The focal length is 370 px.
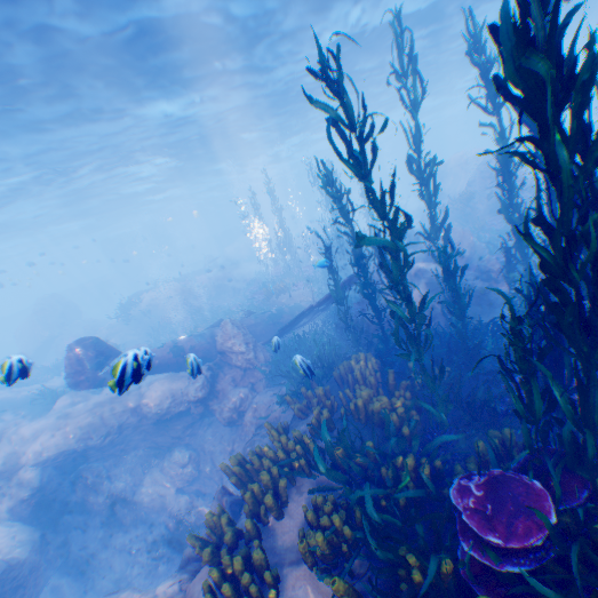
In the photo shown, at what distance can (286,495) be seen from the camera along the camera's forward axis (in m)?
6.17

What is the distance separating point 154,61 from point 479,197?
1799 centimetres

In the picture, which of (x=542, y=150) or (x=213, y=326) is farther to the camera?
(x=213, y=326)

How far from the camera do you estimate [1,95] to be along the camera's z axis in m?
14.7

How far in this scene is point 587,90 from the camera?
2.92 m

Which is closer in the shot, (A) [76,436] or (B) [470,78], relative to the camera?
(A) [76,436]

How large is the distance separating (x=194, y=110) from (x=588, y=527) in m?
25.3

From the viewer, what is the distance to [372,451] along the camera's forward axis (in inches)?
235

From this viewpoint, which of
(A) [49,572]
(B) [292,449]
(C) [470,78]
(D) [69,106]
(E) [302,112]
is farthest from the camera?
(C) [470,78]

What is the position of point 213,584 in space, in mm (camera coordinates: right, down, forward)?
(-1241, 4156, 5042)

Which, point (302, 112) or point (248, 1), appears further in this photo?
point (302, 112)

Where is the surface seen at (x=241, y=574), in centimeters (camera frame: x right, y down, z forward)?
(-73, 355, 447)

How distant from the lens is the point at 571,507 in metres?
3.72

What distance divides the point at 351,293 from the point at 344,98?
55.7 feet

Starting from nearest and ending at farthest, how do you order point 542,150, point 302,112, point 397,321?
point 542,150 < point 397,321 < point 302,112

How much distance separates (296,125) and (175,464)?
1235 inches

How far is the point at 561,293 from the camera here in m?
3.42

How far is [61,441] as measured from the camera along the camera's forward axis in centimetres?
1354

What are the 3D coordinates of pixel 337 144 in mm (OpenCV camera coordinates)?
(5764, -22317, 55248)

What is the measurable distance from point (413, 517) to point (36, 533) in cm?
1254

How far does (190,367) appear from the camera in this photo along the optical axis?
7311 mm

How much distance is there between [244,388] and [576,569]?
1077 centimetres

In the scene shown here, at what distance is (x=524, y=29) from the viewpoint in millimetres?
2859
